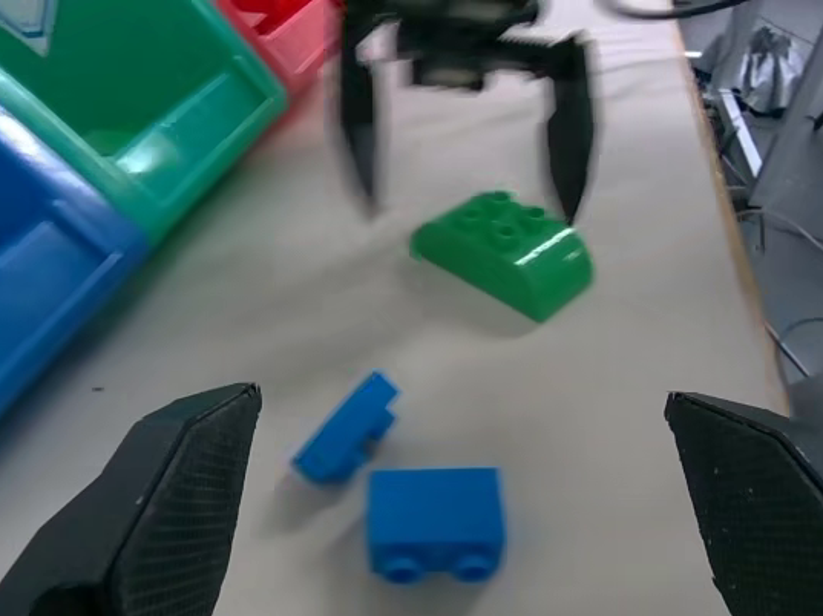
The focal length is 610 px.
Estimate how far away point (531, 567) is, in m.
0.143
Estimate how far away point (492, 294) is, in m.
0.216
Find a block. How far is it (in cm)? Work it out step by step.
Location: (432, 520)
Endpoints: (368, 528), (503, 523)
Apparent span = sqrt((503 - 368)**2 + (528 - 523)**2) = 135 px
True span ~ 3.0 cm
Distance from the camera = focal length * true span / apparent span = 610 * 3.0 / 135 = 13.6 cm
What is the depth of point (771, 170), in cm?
128.8
